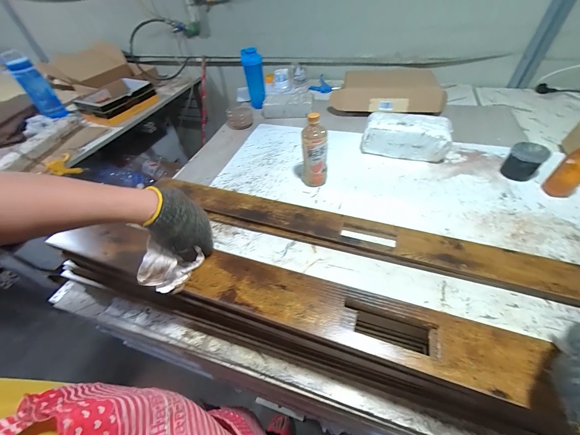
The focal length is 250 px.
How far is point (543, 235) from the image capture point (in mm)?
575

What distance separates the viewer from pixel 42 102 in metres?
1.396

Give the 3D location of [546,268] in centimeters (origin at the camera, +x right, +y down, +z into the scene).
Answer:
(50.2, 9.9, 49.2)

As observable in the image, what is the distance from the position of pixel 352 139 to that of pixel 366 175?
225 millimetres

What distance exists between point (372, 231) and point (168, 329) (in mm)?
478

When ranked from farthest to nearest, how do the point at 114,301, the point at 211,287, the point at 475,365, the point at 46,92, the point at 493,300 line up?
1. the point at 46,92
2. the point at 114,301
3. the point at 493,300
4. the point at 211,287
5. the point at 475,365

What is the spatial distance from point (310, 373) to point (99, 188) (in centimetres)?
41.0

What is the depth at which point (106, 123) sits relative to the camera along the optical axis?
49.10 inches

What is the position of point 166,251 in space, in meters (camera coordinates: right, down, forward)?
(-0.185, 0.052, 0.378)

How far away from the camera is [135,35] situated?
171.2cm

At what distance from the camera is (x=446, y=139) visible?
707 mm

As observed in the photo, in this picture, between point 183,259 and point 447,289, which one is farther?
point 447,289

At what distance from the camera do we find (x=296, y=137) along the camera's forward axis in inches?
37.19

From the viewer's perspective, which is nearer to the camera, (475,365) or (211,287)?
(475,365)

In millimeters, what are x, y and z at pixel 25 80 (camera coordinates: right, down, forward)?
(-1396, -724, 1327)

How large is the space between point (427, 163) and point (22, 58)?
6.449ft

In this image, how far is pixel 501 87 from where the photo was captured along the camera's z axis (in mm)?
1129

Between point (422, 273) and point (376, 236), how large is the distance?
121 millimetres

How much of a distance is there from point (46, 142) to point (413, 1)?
6.036ft

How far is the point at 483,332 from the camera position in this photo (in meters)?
0.326

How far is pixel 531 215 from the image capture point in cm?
61.6

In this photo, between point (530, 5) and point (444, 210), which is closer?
point (444, 210)

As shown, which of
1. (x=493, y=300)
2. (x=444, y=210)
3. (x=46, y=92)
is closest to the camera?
(x=493, y=300)
